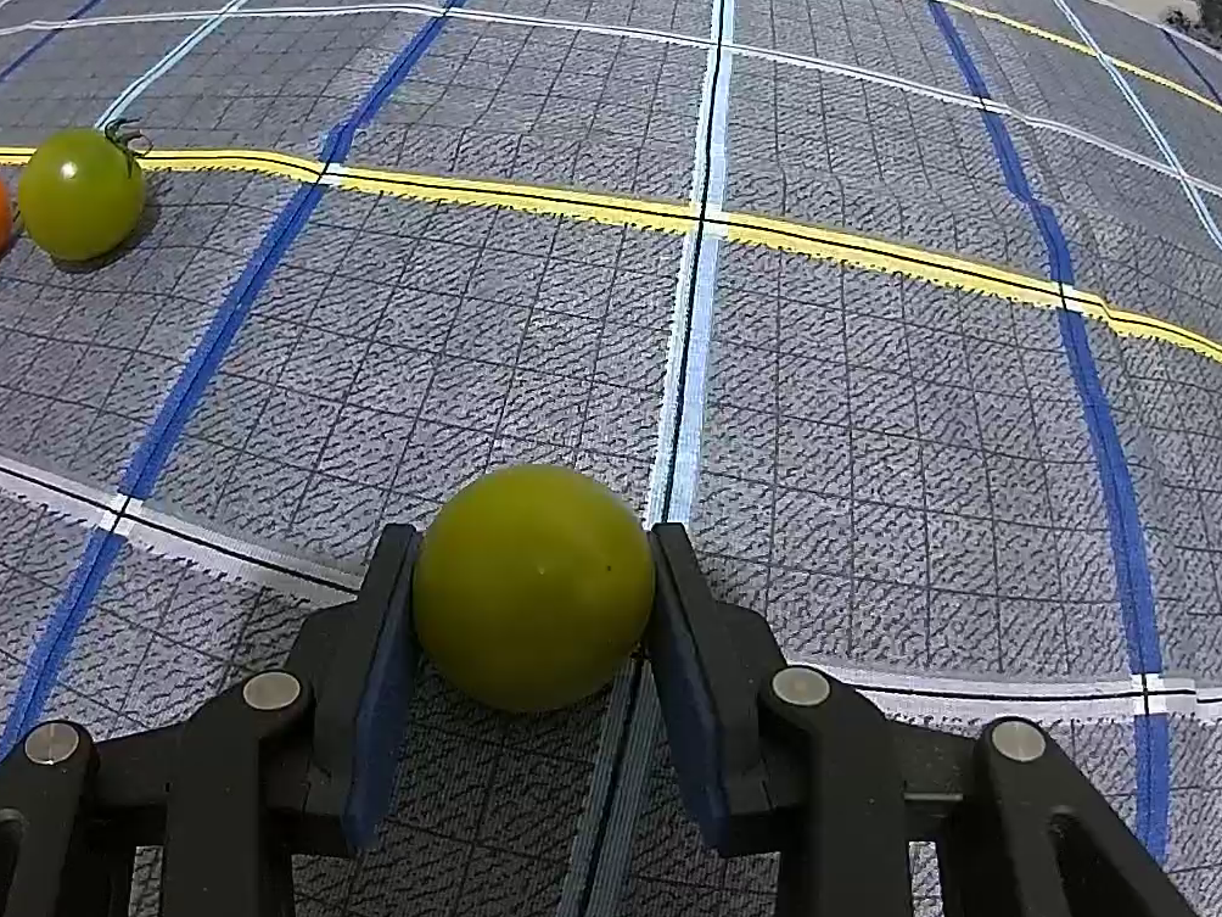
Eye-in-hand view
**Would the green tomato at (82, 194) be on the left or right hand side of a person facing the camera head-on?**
right

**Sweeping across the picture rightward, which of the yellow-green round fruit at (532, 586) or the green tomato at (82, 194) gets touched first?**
the green tomato

